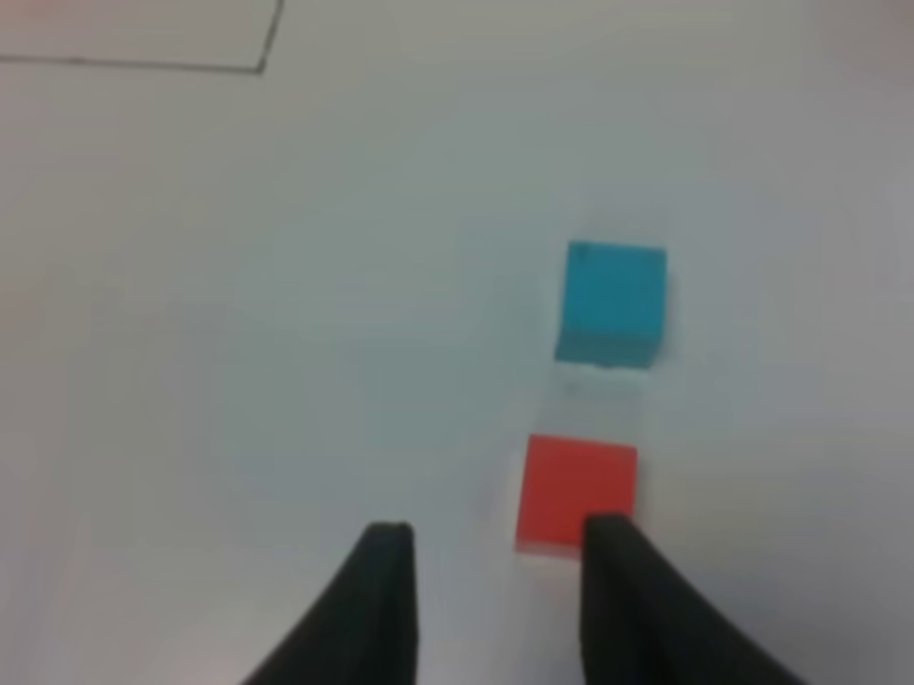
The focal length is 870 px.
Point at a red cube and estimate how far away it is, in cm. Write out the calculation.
Position in the image: (574, 490)
Edge pixels: (522, 492), (634, 505)
Size in the image = √((634 − 522)² + (505 − 492)²) = 113 px
Actual size ≈ 3.9 cm
Distance from the camera = focal length × actual size ÷ size in the image = 870 × 3.9 ÷ 113 = 30.0 cm
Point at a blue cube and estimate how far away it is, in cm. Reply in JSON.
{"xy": [614, 300], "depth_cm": 33.6}
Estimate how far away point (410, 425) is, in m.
0.356
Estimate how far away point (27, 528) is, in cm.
34.1
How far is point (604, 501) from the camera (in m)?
0.306
